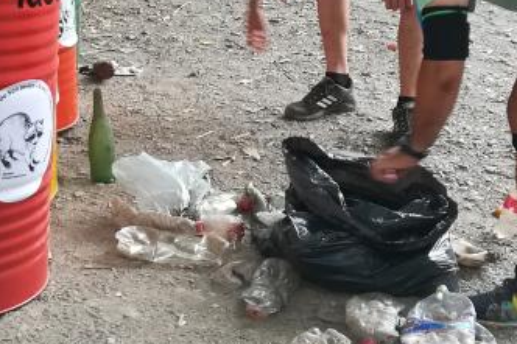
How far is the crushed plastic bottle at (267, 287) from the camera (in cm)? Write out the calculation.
Edge pixels: (266, 257), (266, 317)
Actual size ≈ 18.1 cm
Apparent size = 317 - 257 = 60 px
Focal length ≈ 1170 px
Depth = focal length · actual size / apparent size = 1170 · 18.1 / 60 = 352.9 cm
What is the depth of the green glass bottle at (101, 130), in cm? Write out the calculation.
Edge pixels: (100, 87), (100, 184)
Actual size ≈ 35.8 cm
Apparent size = 184 - 87 = 97 px
Depth = focal length · actual size / apparent size = 1170 · 35.8 / 97 = 431.8 cm
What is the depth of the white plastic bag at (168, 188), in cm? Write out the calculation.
Edge pixels: (113, 173), (211, 189)
Actual size ≈ 35.7 cm
Apparent size = √((211 - 113)² + (189 - 173)²) = 99 px
Depth = focal length · actual size / apparent size = 1170 · 35.7 / 99 = 421.9 cm
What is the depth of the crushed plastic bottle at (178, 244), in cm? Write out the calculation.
Edge pixels: (114, 239), (225, 252)
Actual size ≈ 36.6 cm
Apparent size = √((225 - 114)² + (252 - 239)²) = 112 px
Depth = focal length · actual size / apparent size = 1170 · 36.6 / 112 = 382.3 cm
